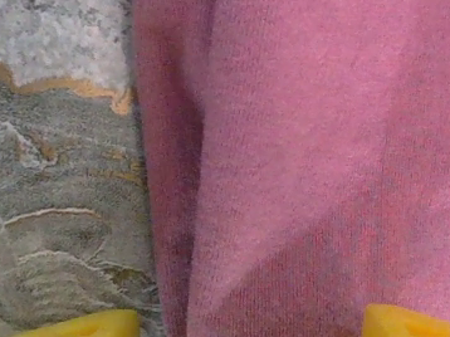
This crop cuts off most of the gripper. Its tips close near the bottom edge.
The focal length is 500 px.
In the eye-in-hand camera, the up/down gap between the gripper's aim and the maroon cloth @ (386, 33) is 5.1 cm up.
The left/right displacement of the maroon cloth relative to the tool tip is 2.5 cm right.
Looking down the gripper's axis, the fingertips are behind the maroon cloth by 2.3 cm.
